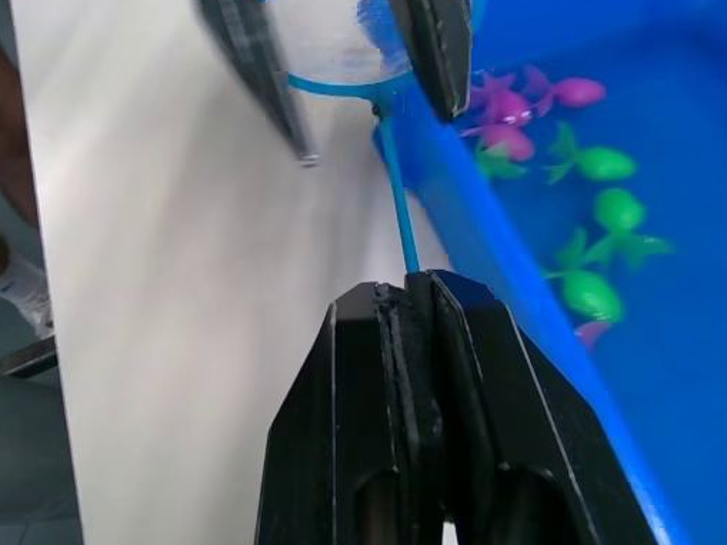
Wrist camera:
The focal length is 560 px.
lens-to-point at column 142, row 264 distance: 0.263 m
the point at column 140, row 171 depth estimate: 0.293 m
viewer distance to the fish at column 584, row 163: 0.237 m
